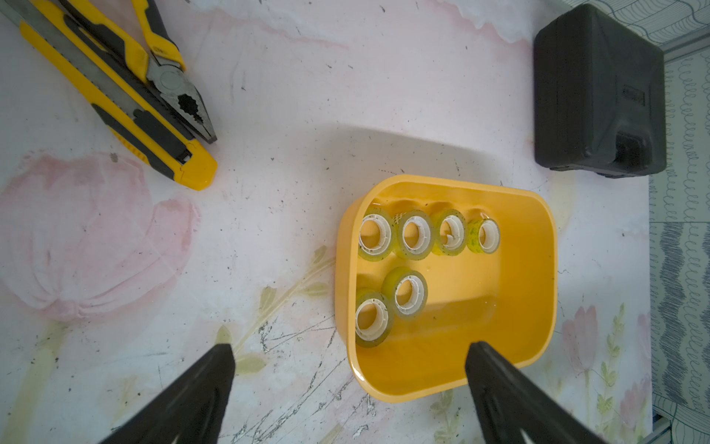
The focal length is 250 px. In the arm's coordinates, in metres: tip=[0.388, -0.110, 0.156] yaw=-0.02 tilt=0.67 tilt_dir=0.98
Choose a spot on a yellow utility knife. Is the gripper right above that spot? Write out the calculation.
Yellow utility knife: pixel (126, 108)
Spot straight below the gripper: (290, 288)
Offset right in the picture ≈ -0.113 m
Offset up in the picture ≈ 0.124 m
Picture right, in the arm's axes = (cos(yaw), sin(yaw)) = (cos(-0.02), sin(-0.02)) = (1.000, -0.020)
Picture up, in the arm's axes = (-sin(yaw), cos(yaw)) = (0.020, 1.000)
Move = offset right × picture right + offset up × picture up = -0.113 × (1.000, -0.020) + 0.124 × (0.020, 1.000) = (-0.111, 0.126) m
Target = tip + move = (0.388, -0.110) + (-0.111, 0.126) = (0.277, 0.016) m
Distance to move = √((-0.111)² + 0.126²) = 0.168 m
Lined up (within 0.02 m)? 0.168 ≥ 0.02, so no
